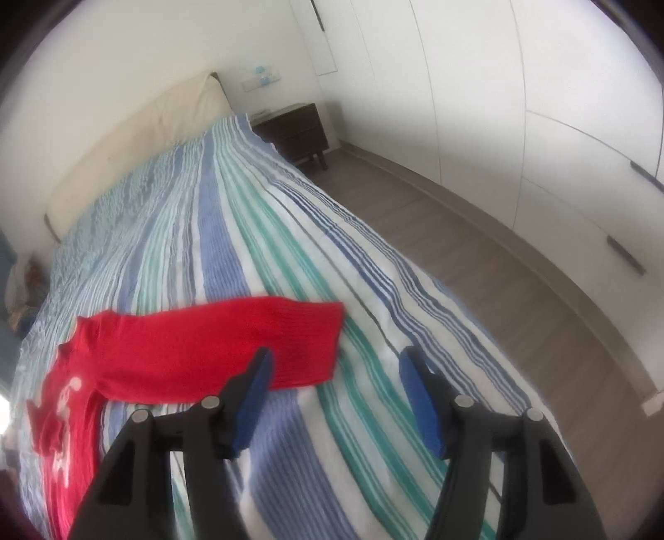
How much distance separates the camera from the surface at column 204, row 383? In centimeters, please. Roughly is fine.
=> approximately 19 centimeters
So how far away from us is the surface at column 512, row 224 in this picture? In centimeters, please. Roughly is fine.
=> approximately 72 centimeters
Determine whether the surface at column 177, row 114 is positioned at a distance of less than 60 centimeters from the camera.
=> no
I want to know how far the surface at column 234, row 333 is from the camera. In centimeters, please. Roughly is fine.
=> approximately 21 centimeters
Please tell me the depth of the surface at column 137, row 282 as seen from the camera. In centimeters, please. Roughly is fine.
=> approximately 35 centimeters
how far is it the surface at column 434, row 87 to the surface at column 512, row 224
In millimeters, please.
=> approximately 562 millimeters
